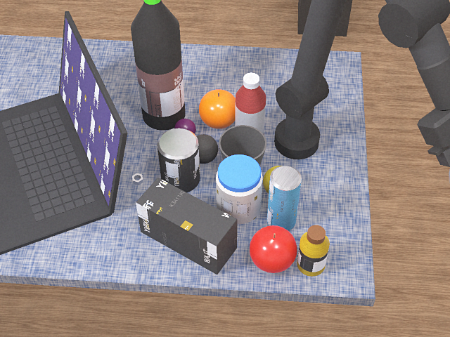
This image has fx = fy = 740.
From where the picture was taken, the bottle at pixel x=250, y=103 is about 137 centimetres away.
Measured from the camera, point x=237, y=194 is 127 centimetres away.
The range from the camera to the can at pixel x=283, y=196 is 124 centimetres.
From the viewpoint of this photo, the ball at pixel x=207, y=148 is 139 centimetres away.
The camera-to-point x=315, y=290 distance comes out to 126 centimetres.
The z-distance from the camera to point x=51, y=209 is 135 centimetres.
